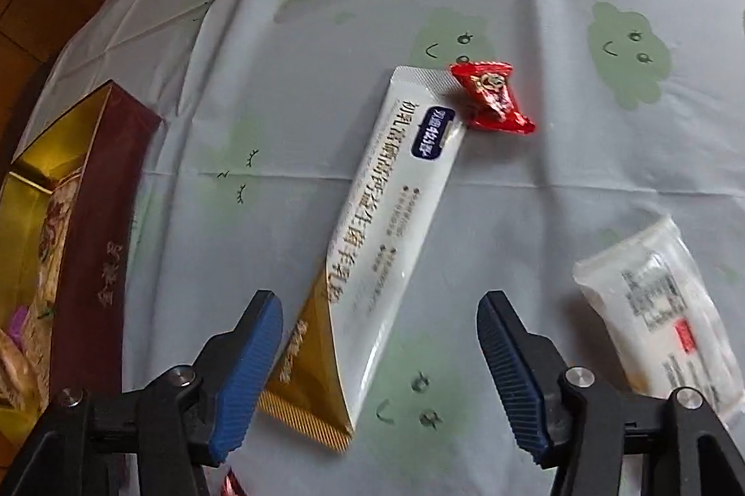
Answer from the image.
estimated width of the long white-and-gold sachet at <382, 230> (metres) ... 0.036
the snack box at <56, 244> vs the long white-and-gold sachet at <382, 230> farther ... snack box
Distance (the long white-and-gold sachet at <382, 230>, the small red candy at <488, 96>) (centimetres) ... 7.2
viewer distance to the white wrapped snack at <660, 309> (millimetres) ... 110
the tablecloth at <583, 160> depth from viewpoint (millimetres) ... 151
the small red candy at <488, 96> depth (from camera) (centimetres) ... 16.2
